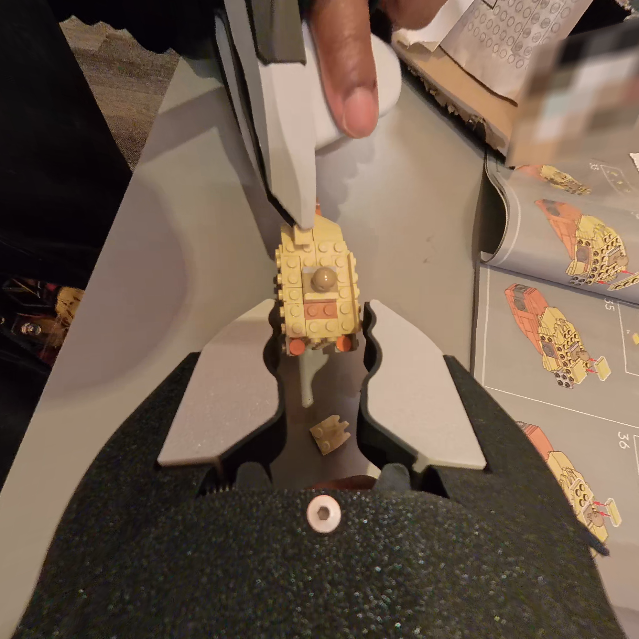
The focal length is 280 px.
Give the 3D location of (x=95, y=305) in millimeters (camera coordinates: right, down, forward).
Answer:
(-139, -8, 174)

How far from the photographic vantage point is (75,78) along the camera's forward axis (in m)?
0.185

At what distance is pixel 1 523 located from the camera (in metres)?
0.133

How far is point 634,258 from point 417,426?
8.56 inches

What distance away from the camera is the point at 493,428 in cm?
6.9

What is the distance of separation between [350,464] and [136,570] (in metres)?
0.128

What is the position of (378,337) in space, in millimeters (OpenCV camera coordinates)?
(21, 7, 101)

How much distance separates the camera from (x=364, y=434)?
74 millimetres

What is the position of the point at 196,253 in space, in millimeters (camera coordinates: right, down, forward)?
(-84, -45, 192)

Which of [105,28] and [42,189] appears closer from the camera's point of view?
[42,189]

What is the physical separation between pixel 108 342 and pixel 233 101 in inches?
5.90

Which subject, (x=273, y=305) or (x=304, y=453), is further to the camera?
(x=304, y=453)

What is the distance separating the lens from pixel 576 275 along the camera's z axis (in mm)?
184

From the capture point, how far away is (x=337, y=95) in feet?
0.321

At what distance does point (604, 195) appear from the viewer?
21.8cm

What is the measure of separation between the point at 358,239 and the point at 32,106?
0.681ft

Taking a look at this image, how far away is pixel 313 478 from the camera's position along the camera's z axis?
0.493 feet

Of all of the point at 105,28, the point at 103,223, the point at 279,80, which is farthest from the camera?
the point at 105,28

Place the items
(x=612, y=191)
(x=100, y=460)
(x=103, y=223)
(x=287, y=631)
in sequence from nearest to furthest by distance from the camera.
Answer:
(x=287, y=631) → (x=100, y=460) → (x=103, y=223) → (x=612, y=191)

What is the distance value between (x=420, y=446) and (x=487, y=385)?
0.451ft

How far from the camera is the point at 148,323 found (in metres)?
0.173

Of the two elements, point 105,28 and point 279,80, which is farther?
point 105,28

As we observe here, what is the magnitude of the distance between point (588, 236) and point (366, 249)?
142mm
